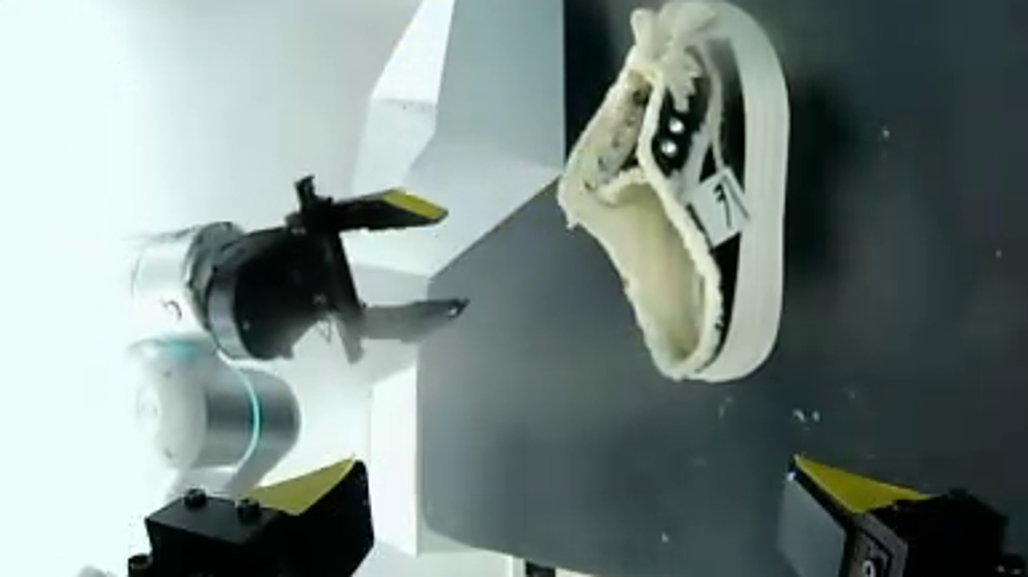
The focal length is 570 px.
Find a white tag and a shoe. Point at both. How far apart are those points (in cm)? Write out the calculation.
White tag: pixel (716, 201), depth ≈ 30.1 cm
Shoe: pixel (674, 172), depth ≈ 29.5 cm
Offset in the image plane ≈ 2.9 cm
Depth offset = 30.1 − 29.5 = 0.6 cm
Distance = √(offset in the image plane² + depth offset²) = √(2.9² + 0.6²) = 3.0 cm
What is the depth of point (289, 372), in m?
1.455
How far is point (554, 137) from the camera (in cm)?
56.2
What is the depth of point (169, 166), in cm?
133.9
